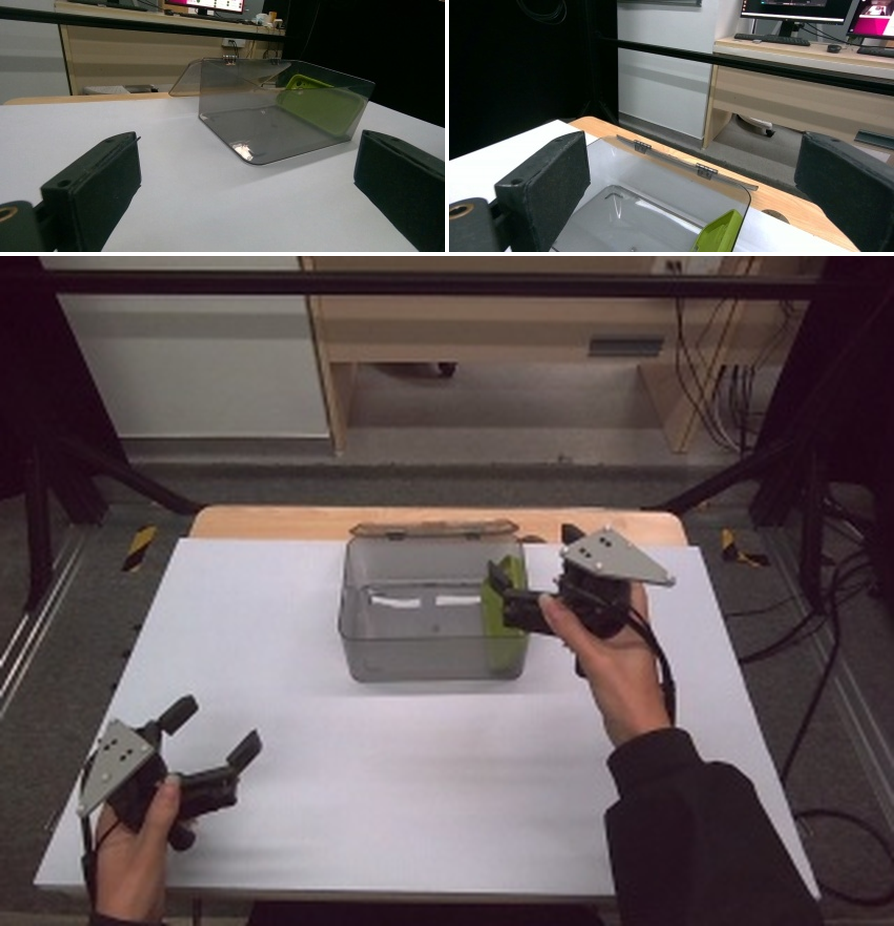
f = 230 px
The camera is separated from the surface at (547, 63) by 1.32 m.
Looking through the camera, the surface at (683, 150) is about 1.62 m away.
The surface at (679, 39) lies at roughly 1.38 m from the camera.
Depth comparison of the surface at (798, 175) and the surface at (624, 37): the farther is the surface at (624, 37).
